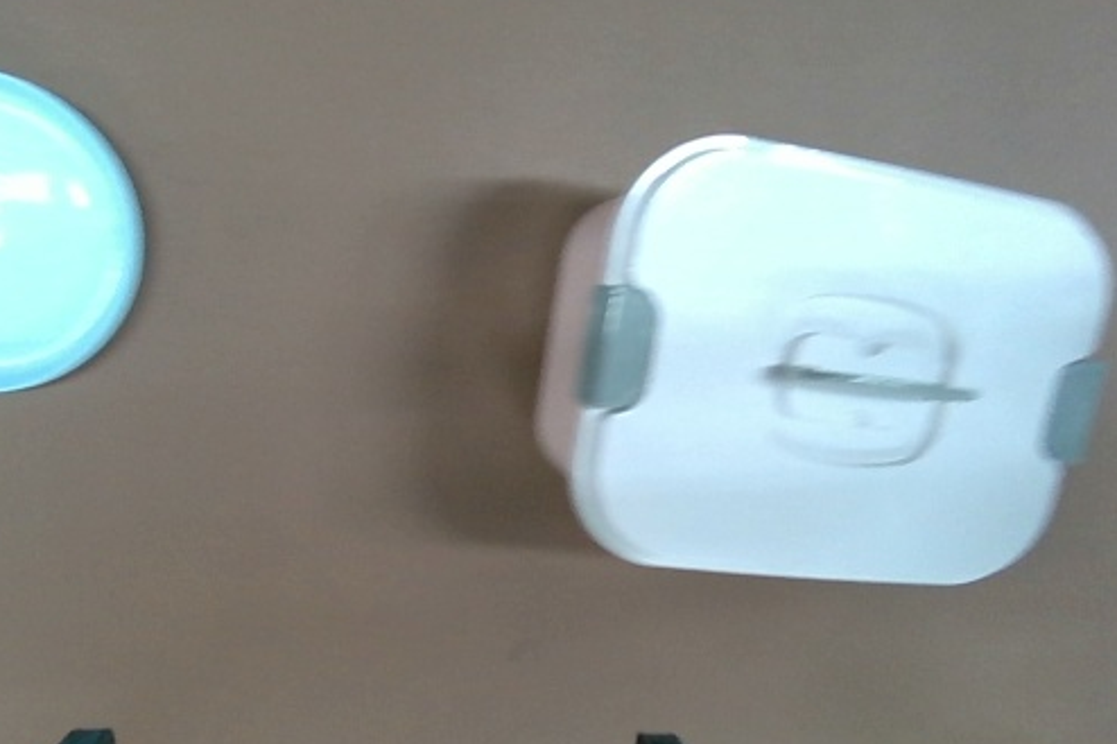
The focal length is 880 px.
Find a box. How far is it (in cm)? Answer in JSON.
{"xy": [840, 360], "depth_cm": 49.6}
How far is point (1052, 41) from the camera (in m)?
0.653
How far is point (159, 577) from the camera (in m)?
0.592
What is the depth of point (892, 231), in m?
0.489
